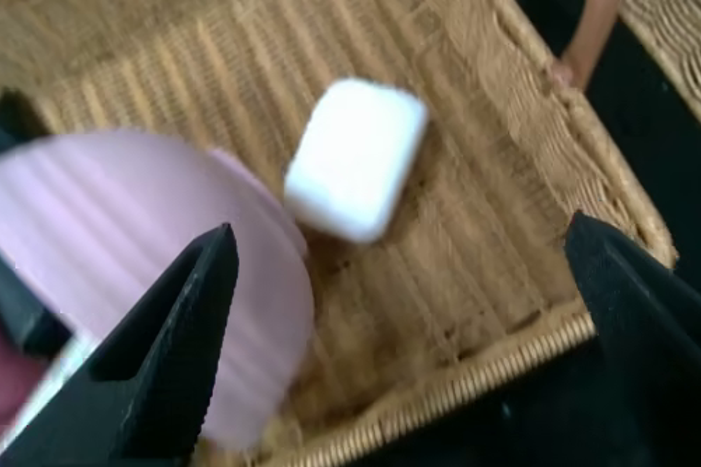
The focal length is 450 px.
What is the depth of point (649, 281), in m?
0.090
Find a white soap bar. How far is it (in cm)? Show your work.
Position in the image: (350, 167)
Opposite edges: (324, 231), (382, 86)
Size in pixels = √((382 − 324)² + (231 − 86)²) = 156 px
Actual size ≈ 8.3 cm
Depth = focal length × actual size ÷ size in pixels = 450 × 8.3 ÷ 156 = 23.9 cm
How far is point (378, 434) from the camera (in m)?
0.179
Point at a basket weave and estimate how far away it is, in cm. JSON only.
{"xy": [449, 302], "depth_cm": 24.6}
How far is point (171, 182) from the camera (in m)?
0.157
